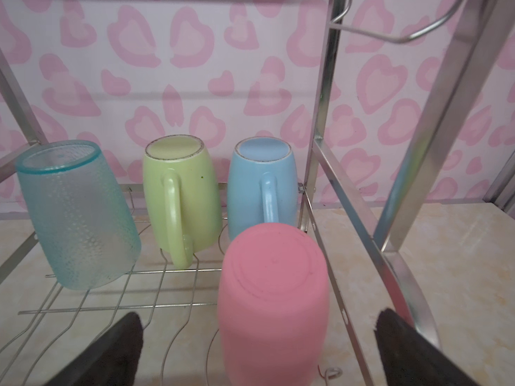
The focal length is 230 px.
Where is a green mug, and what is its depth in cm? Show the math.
Pixel: (178, 170)
Endpoints: (168, 135), (195, 251)
Span in the image = sqrt((195 - 168)^2 + (251 - 135)^2) = 119 px
Real span ≈ 11.8 cm
Distance = focal length * real span / span in the image = 230 * 11.8 / 119 = 22.8 cm
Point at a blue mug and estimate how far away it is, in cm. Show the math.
Pixel: (262, 190)
Endpoints: (227, 188), (297, 188)
Span in the image = 297 - 227 = 70 px
Real span ≈ 7.0 cm
Distance = focal length * real span / span in the image = 230 * 7.0 / 70 = 23.0 cm
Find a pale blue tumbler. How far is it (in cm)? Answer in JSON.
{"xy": [75, 202], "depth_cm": 19.0}
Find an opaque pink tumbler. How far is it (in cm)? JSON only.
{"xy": [274, 283], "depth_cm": 12.0}
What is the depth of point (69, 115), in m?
0.337
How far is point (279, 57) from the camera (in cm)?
31.8
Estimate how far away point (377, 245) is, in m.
0.143
